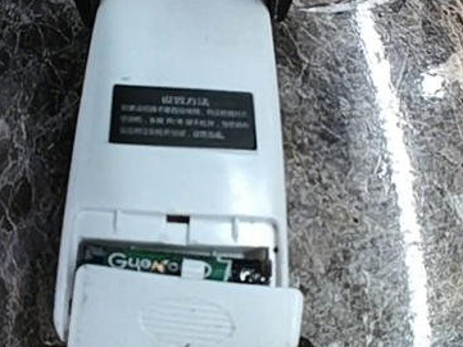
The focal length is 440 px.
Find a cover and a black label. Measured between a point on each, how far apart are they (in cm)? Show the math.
Cover: pixel (182, 341), depth ≈ 8.4 cm
Black label: pixel (182, 117), depth ≈ 11.3 cm
Gap across the image ≈ 4.7 cm
Depth gap = 11.3 - 8.4 = 2.9 cm
Total distance = √(gap across the image² + depth gap²) = √(4.7² + 2.9²) = 5.5 cm
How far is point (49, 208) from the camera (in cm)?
14.9
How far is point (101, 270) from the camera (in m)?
0.089
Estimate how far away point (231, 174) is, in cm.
10.6
